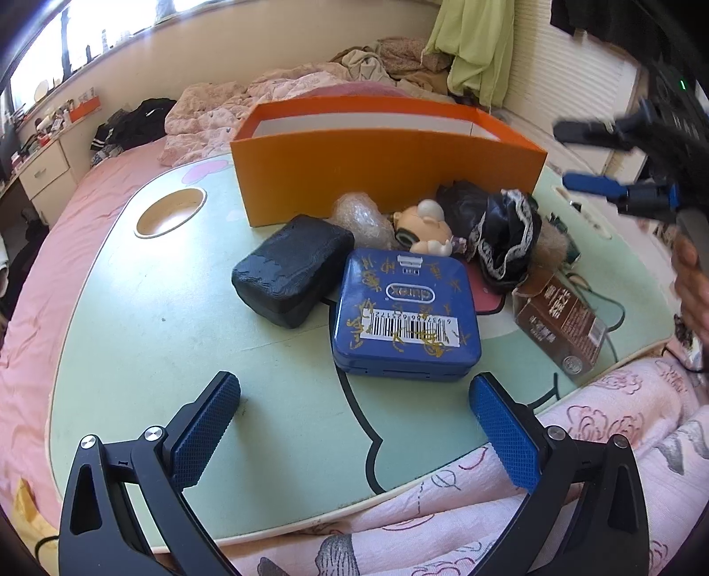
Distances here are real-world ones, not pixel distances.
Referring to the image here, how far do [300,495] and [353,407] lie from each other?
0.046m

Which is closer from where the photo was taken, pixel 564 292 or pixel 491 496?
pixel 491 496

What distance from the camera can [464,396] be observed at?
114mm

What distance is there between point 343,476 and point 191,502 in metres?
0.072

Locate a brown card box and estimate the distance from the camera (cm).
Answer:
(559, 319), 11.5 cm

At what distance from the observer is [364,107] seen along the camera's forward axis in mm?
221

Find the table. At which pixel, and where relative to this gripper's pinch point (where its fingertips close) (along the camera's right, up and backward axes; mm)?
[155, 332], offset (-117, 14, -1)

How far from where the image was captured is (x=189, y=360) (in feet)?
0.403

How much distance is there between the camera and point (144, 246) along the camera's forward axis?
0.583ft

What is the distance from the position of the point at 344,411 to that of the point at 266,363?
43 mm

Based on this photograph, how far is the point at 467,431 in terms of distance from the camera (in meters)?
0.104

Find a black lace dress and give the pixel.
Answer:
(501,231)

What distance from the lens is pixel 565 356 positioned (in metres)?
0.113

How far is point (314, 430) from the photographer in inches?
4.18

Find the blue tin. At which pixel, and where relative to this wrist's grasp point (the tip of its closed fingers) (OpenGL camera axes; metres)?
(405, 317), offset (0.022, 0.027, 0.018)

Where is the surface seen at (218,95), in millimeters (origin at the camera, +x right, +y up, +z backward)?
(-559, 847, -801)

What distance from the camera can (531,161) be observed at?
0.163 m

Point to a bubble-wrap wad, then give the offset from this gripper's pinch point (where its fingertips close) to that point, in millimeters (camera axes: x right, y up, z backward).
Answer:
(360, 218), offset (4, 77, -10)

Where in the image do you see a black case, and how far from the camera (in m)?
(292, 269), 0.123 m

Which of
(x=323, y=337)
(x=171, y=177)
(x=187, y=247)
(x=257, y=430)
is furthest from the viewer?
(x=171, y=177)

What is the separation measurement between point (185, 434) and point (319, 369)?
6.9 cm

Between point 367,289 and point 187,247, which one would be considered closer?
point 367,289

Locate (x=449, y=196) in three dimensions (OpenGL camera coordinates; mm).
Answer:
(64, 67, -164)
